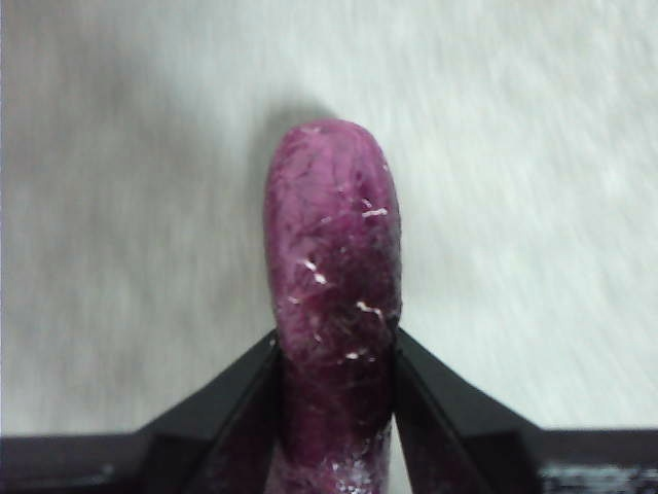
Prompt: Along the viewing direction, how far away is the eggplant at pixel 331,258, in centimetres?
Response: Looks like 10.4 cm.

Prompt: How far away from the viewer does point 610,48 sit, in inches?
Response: Looks like 6.7 in.

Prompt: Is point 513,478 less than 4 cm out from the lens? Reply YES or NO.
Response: NO

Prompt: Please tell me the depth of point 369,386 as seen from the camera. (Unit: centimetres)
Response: I'd estimate 10.9 cm.

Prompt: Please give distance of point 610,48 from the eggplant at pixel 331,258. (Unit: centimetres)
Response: Around 14.2 cm, point to point.

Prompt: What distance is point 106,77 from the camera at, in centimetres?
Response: Estimated at 15.2 cm.

